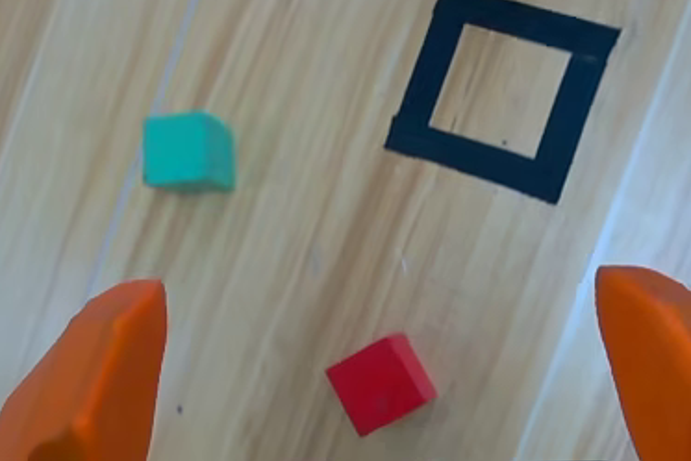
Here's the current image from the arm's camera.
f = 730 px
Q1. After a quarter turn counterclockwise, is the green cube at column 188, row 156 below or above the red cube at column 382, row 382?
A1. below

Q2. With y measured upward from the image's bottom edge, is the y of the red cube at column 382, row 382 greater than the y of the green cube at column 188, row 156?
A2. no

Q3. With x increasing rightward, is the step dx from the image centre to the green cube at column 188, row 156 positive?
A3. no

